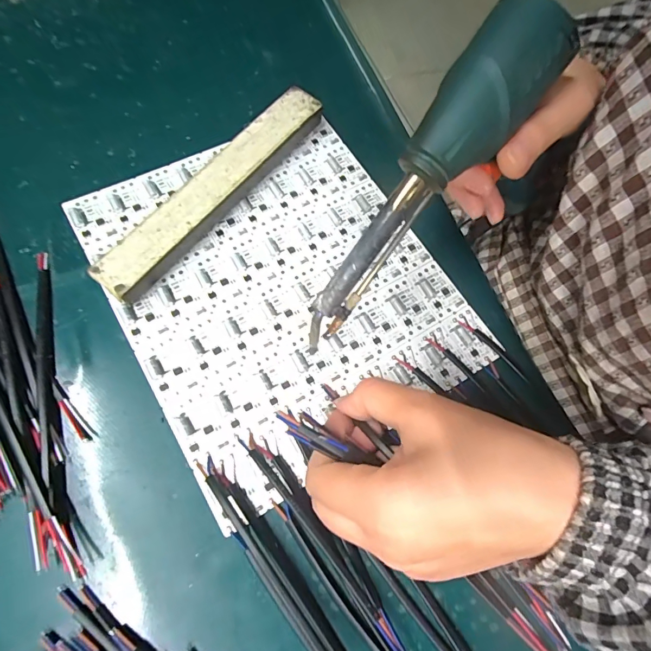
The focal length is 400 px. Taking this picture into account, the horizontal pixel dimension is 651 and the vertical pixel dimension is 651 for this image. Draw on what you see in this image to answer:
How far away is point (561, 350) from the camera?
0.285 m

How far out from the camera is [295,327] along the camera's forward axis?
0.856 feet

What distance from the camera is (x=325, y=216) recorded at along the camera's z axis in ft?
0.959

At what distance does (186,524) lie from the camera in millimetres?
216

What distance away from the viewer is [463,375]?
0.851 ft

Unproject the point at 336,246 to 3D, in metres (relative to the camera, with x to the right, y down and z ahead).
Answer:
(0.008, -0.056, 0.285)

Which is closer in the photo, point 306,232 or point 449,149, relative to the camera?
point 449,149

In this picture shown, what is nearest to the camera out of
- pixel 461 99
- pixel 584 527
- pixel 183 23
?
pixel 584 527

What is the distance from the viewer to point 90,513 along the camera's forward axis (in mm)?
213

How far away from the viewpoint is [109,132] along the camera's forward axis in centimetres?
30.0

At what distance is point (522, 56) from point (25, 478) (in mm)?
312

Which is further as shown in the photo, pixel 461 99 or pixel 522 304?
pixel 522 304

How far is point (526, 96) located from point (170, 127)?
0.250m

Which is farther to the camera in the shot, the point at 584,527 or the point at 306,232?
the point at 306,232

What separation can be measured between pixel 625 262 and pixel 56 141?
372 mm

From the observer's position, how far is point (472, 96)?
0.599 feet

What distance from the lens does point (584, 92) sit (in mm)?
200

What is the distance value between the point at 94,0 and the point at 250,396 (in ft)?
1.201

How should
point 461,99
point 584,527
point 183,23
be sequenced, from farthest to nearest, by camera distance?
point 183,23 → point 461,99 → point 584,527

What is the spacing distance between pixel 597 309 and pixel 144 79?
0.363 m

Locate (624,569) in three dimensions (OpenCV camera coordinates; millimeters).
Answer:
(118, 96, 159)

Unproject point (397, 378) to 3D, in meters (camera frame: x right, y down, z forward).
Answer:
(0.045, 0.033, 0.254)

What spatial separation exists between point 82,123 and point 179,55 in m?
0.102
